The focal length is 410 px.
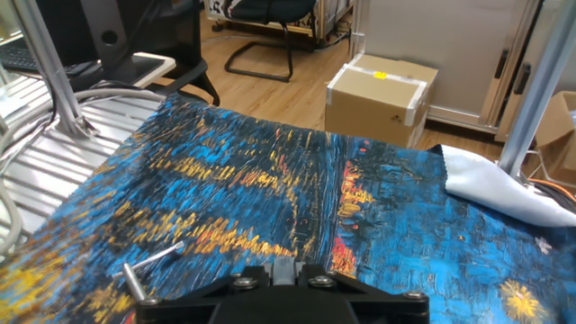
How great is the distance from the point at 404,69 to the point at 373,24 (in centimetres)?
29.1

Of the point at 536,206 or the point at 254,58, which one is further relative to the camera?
the point at 254,58

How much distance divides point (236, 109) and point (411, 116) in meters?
1.182

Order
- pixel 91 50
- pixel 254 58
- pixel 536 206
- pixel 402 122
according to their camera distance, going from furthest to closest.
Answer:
1. pixel 254 58
2. pixel 402 122
3. pixel 91 50
4. pixel 536 206

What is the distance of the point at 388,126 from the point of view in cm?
183.7

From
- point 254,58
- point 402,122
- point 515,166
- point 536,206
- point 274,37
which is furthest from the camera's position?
point 274,37

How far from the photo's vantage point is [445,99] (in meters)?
2.124

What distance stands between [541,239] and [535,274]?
67 mm

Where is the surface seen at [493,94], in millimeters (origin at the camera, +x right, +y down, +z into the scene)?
(981, -311, 1976)

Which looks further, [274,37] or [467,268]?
[274,37]

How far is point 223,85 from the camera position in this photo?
279.0 cm

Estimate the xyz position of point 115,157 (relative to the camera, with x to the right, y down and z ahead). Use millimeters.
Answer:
(-330, -3, 769)

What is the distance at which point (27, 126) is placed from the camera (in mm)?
858

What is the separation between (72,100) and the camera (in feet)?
2.607

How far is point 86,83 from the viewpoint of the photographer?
109.2 centimetres

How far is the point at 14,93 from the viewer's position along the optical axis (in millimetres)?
1108

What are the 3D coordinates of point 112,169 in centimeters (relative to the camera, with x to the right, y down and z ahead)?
(-32.4, 2.0, 74.1)

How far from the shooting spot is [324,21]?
3.177m

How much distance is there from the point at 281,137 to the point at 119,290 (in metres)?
0.396

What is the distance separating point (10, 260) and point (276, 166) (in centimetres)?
42.7

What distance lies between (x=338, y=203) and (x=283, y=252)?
129 mm

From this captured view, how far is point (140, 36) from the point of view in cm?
116.3

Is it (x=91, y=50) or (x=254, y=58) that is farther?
(x=254, y=58)
